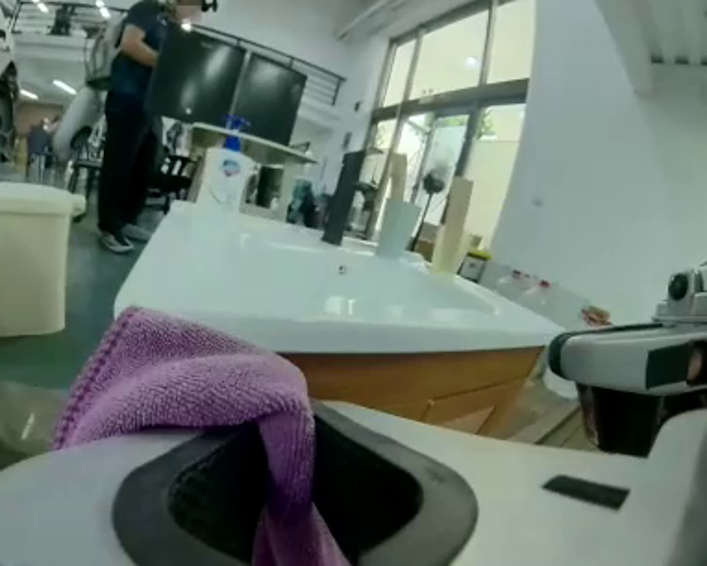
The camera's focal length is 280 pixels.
From the lens, the surface at (50, 341) is about 47.6 centimeters away.
Judging by eye, the person @ (128, 106) is 94.0 centimeters from the camera.
From where the picture was taken, the surface at (435, 333) is about 23.8 centimeters away.
The surface at (454, 98) sits 379.2 centimeters from the camera.
